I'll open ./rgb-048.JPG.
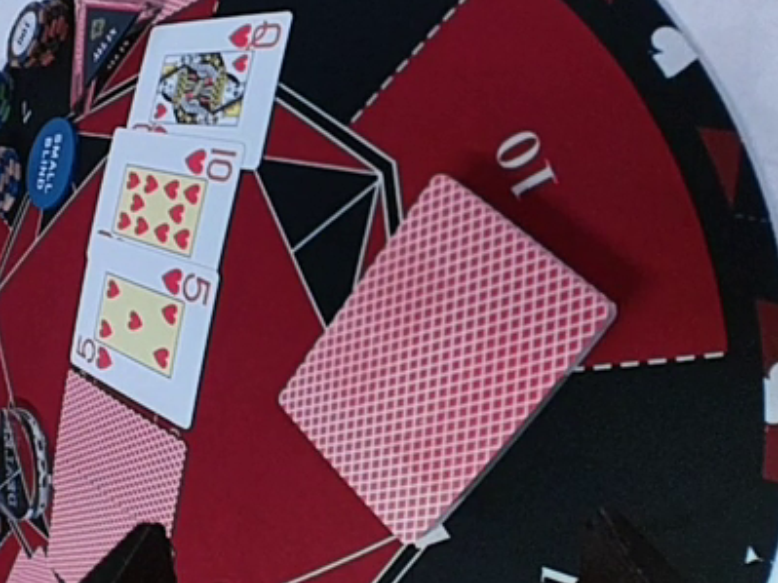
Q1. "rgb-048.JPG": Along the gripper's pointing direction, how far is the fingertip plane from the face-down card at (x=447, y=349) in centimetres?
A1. Looks like 8.4 centimeters.

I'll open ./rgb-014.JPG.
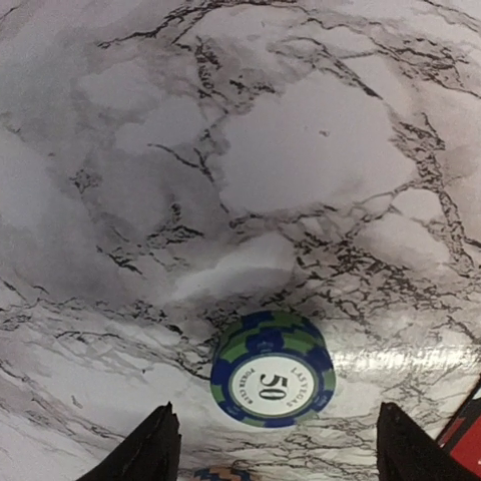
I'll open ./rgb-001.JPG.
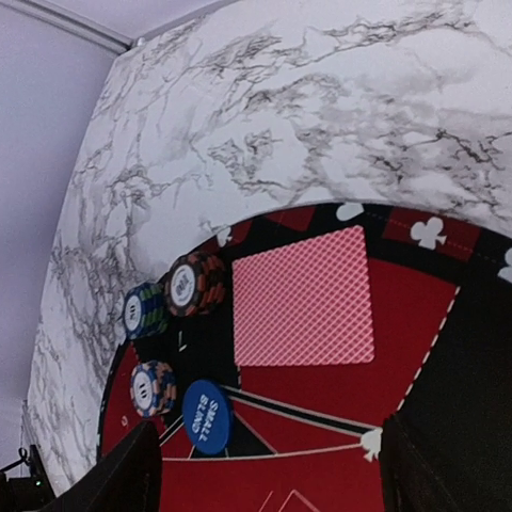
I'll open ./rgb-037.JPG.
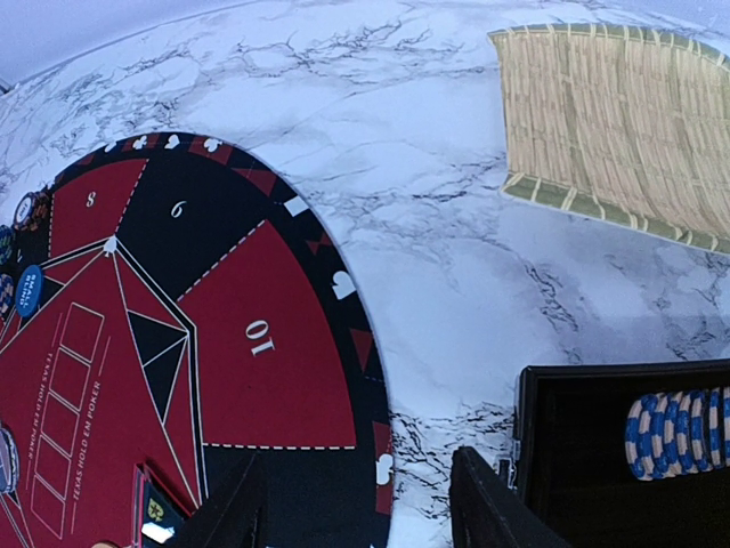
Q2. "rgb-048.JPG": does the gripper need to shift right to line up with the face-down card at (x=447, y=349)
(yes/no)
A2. yes

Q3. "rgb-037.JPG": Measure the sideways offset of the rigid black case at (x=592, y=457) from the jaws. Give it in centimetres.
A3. 9.8 centimeters to the right, approximately.

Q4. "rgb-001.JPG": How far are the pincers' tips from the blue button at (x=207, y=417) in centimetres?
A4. Around 13.4 centimeters, I'd say.

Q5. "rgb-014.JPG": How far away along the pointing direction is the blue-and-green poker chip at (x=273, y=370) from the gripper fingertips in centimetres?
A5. Approximately 1.1 centimeters.

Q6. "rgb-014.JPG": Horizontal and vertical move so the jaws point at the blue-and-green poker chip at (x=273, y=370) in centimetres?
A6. Needs 0.1 centimeters to the left and 1.3 centimeters up to point at the blue-and-green poker chip at (x=273, y=370).

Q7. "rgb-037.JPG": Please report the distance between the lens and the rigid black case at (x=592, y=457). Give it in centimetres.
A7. About 13.2 centimeters.

